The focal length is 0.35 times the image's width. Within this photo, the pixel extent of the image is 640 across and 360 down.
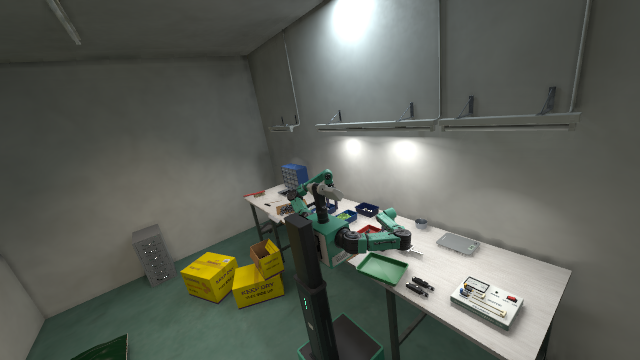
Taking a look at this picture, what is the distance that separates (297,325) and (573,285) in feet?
6.185

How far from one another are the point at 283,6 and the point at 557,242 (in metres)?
2.537

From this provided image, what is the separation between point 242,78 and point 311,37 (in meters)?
1.613

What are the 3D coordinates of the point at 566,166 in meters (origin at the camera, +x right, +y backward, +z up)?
(1.219, -1.182, 0.067)

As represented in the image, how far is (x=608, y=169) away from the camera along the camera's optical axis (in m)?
1.076

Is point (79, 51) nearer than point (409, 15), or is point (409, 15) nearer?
point (409, 15)

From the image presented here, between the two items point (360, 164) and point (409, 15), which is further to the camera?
point (360, 164)

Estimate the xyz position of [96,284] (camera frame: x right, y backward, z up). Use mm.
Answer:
(-2697, -2885, -1261)

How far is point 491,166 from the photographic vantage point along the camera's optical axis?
1441 mm

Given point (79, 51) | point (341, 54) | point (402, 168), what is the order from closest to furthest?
point (402, 168) < point (341, 54) < point (79, 51)

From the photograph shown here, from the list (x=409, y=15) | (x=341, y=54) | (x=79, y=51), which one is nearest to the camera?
(x=409, y=15)

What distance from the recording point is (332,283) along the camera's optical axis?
2.478m

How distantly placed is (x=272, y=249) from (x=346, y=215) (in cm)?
87.0

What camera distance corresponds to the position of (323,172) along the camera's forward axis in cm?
161.9

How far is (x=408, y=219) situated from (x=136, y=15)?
2.615 meters

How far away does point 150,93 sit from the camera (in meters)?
2.911

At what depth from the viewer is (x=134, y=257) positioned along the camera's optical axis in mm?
3072

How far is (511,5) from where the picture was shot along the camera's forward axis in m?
1.158

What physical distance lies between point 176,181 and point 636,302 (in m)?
4.062

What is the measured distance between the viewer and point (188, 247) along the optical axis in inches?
135.53

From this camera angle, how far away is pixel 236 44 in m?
2.896

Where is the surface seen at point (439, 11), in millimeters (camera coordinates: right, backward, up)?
(695, -1391, 980)

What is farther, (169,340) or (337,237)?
(169,340)
